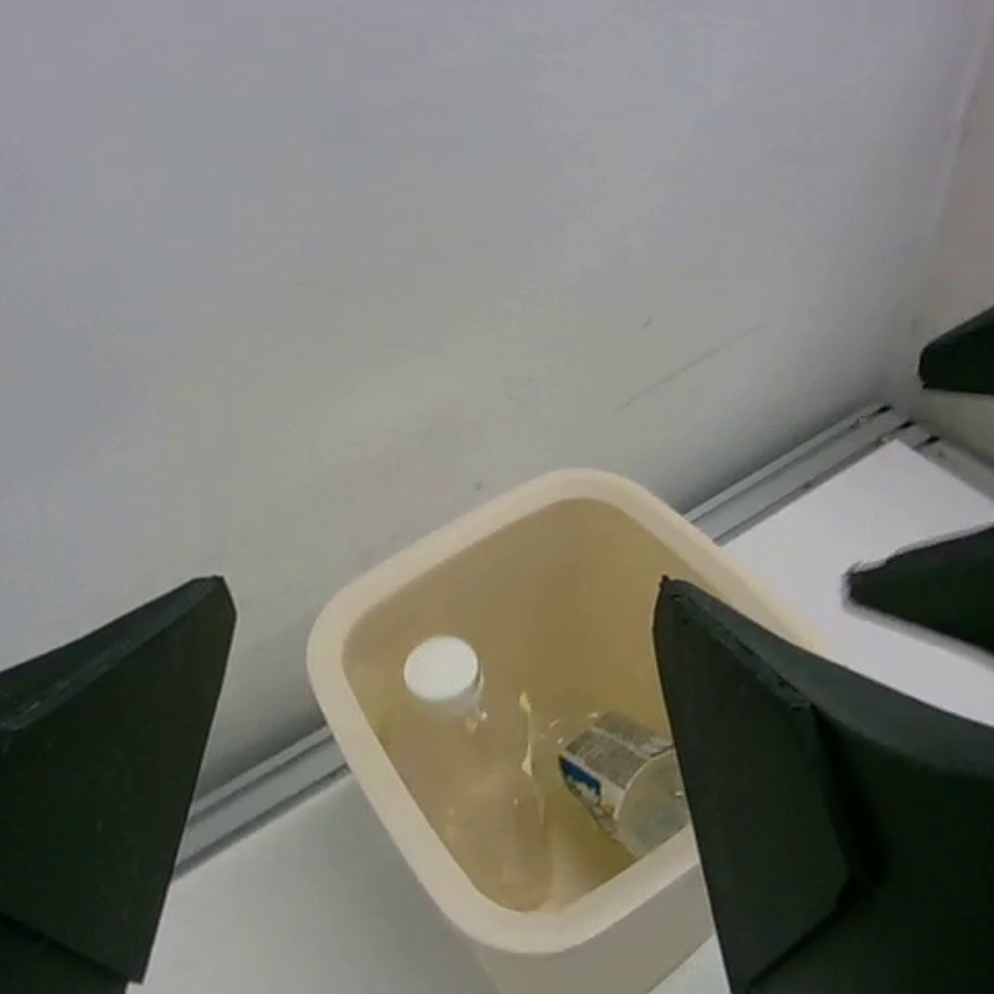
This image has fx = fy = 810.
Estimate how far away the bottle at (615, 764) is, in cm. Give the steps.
Actual span ≈ 6.1 cm
Edges: (583, 806), (645, 728)
Span in pixels = √((645 − 583)² + (806 − 728)²) = 100 px
Depth = focal length × actual span / span in pixels = 810 × 6.1 / 100 = 49.4 cm
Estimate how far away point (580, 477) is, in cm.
44.9
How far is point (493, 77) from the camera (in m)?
0.454
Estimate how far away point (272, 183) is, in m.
0.423
